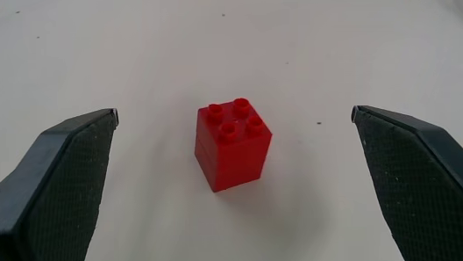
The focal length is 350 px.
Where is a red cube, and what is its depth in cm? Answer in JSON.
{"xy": [233, 143], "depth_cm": 16.6}
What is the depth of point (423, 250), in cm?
7.0
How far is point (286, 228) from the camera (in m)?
0.170
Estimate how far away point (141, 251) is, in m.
0.153
